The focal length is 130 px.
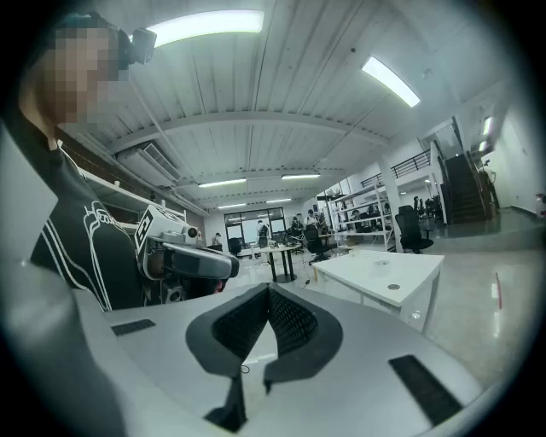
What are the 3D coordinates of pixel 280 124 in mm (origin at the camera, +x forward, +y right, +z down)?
(1615, 131, -1382)

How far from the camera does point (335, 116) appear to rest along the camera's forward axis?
5.407 feet

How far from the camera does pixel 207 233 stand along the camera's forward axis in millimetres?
4557

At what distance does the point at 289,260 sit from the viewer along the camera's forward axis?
251.5 cm

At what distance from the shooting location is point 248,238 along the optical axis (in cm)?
482.3

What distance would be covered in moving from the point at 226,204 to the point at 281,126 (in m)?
3.34

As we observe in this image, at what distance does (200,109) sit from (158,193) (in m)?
2.49

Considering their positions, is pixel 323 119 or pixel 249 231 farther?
pixel 249 231

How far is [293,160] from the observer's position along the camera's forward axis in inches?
118.18

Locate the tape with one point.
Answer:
(380, 263)

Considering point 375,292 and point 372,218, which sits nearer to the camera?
point 375,292

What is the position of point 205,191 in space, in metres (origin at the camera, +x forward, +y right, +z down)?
(3.842, -2.132, -0.897)

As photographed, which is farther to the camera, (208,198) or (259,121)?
(208,198)

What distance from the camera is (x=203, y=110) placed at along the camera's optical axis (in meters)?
1.25

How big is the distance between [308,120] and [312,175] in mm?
1727

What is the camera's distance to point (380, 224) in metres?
2.78

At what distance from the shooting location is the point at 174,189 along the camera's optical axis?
2.68 metres

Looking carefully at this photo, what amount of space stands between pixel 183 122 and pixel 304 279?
3.27m
